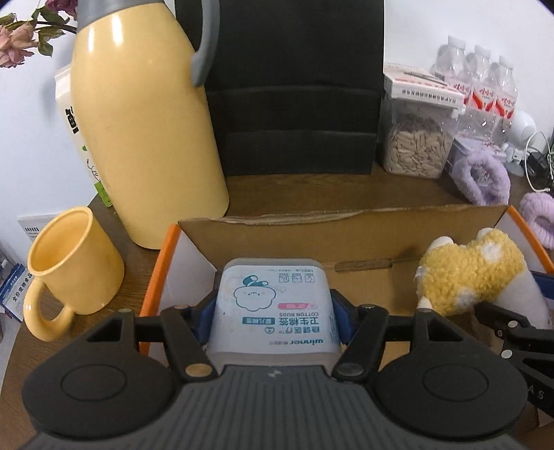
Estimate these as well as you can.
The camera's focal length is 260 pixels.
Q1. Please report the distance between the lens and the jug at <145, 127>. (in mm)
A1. About 187mm from the camera.

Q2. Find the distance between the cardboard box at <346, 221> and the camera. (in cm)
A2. Roughly 19.9cm.

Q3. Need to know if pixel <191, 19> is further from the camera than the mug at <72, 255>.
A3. Yes

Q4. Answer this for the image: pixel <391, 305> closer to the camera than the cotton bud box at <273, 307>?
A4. No

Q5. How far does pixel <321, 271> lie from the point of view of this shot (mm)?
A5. Looks like 137mm.

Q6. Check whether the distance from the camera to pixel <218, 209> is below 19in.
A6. Yes

